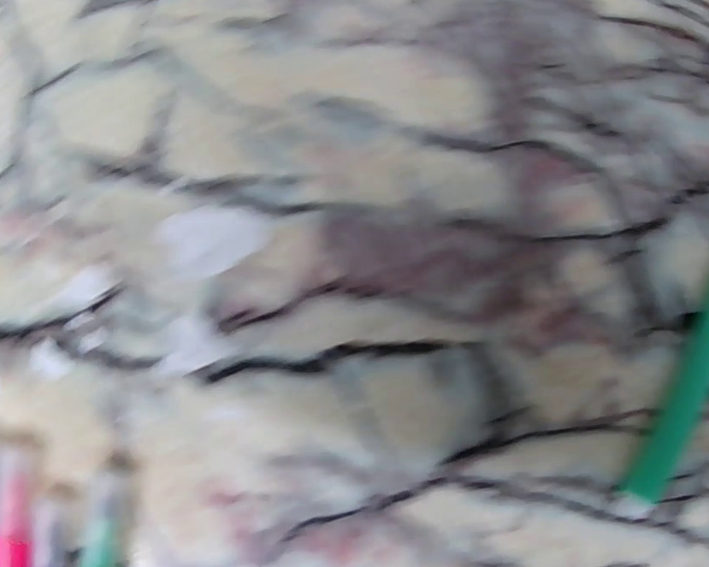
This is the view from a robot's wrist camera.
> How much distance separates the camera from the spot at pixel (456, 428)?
18.0 cm
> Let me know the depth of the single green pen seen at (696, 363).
17.3 cm
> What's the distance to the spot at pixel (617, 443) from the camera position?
17.8 cm
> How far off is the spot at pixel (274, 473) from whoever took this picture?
17.9 cm
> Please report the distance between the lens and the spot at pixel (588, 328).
18.4 cm
